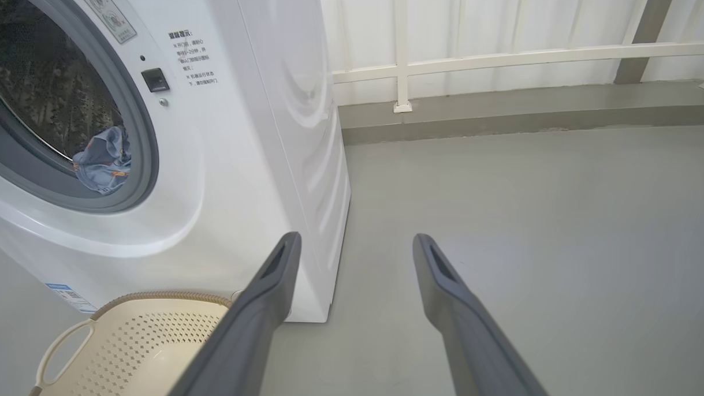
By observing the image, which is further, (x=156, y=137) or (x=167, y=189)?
(x=167, y=189)

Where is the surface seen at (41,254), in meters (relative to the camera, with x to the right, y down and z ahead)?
(-0.500, 0.092, 0.430)

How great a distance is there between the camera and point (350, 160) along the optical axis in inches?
33.25

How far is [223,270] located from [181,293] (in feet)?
0.338

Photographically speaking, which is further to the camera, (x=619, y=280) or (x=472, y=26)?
(x=472, y=26)

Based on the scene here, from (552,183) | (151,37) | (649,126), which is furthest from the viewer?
(649,126)

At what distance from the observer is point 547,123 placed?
2.642ft

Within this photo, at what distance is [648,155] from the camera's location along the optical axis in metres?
0.665

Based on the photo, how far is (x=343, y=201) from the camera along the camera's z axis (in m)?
0.630

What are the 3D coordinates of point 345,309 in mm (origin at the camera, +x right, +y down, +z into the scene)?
(-11, 193, 493)

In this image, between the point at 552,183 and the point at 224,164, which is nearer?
the point at 224,164

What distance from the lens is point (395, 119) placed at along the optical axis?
862 mm

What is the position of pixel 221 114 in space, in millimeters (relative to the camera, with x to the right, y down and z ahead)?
(-114, -73, 245)

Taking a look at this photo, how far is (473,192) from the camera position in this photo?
665 mm

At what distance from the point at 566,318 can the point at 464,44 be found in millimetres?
741

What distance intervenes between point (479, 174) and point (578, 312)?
36.6cm

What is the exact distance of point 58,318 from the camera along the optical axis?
1.870 feet

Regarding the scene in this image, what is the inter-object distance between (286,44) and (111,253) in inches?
15.59

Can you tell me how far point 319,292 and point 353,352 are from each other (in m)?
0.105

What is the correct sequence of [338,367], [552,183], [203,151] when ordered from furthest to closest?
[552,183] > [338,367] > [203,151]

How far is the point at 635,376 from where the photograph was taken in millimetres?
346

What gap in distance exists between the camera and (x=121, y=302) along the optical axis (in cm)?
44.5

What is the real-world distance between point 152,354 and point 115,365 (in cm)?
5.6
